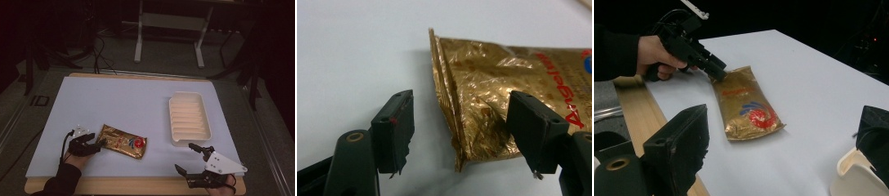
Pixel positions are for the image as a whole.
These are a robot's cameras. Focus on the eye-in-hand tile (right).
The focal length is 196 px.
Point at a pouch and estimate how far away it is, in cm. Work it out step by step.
Position in the image: (747, 109)
Edge pixels: (720, 112), (765, 97)
Size in the image = √((765 - 720)² + (112 - 97)²) = 47 px
Real size ≈ 8.5 cm
Depth = focal length · real size / size in the image = 196 · 8.5 / 47 = 35.4 cm
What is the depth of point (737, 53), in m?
0.549
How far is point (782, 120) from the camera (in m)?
0.348
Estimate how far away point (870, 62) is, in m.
2.016
